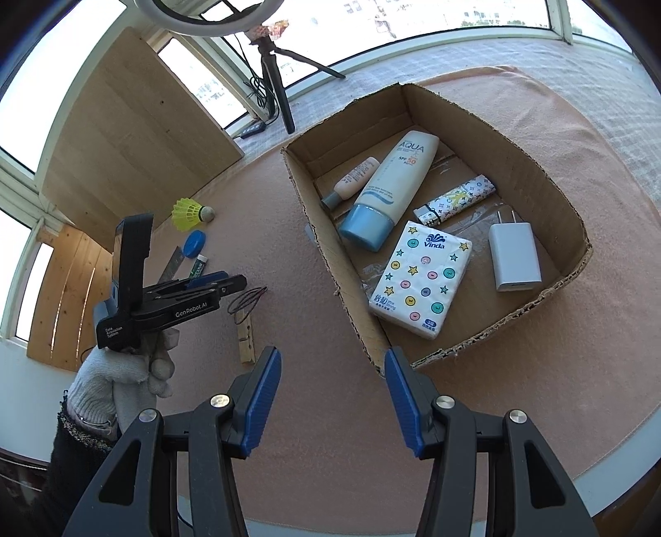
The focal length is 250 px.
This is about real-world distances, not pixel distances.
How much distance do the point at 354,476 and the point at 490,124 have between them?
0.40 meters

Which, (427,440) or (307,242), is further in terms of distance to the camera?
(307,242)

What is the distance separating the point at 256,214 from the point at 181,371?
0.825 feet

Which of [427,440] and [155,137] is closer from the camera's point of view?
[427,440]

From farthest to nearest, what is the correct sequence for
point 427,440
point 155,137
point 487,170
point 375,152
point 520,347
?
point 155,137 → point 375,152 → point 487,170 → point 520,347 → point 427,440

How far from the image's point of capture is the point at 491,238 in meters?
0.16

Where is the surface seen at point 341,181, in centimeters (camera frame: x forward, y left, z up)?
(24.4, -1.0, 10.6)

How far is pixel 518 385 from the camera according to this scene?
0.14 m

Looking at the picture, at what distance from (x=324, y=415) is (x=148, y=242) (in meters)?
0.21

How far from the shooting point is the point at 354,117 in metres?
0.24

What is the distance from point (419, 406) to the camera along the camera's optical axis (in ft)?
0.24

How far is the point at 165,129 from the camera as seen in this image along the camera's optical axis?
345mm

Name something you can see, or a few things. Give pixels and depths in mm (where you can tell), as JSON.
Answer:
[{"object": "wooden clothespin", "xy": [245, 338], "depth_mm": 270}, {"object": "cardboard box", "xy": [330, 231]}, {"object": "sunscreen tube", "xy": [393, 186], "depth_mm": 208}]

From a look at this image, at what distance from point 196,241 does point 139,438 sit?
14.98 inches

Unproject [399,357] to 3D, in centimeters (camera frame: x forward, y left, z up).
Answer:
(10.2, -2.9, -3.0)

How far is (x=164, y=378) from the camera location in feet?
0.68

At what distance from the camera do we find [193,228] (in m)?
0.42

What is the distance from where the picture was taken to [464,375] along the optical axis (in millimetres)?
164
